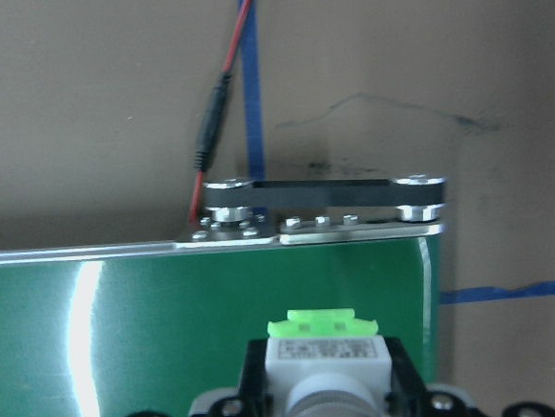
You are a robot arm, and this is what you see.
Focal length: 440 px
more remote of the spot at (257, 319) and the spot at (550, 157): spot at (550, 157)
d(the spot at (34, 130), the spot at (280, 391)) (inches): 8
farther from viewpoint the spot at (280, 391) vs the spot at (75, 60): spot at (75, 60)
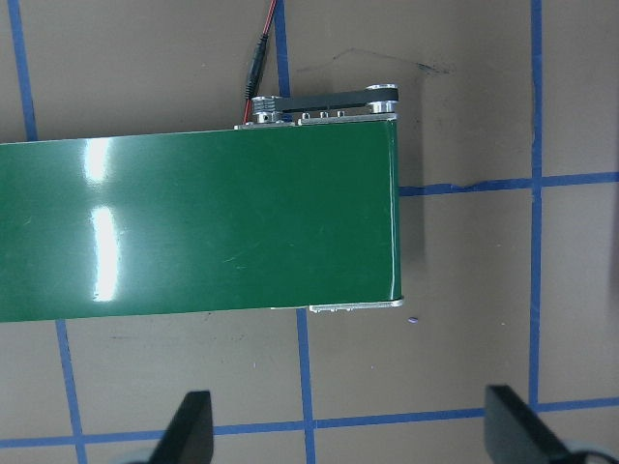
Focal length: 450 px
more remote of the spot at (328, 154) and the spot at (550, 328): spot at (550, 328)
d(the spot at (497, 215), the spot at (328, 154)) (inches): 8
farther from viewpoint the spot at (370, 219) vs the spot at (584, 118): spot at (584, 118)
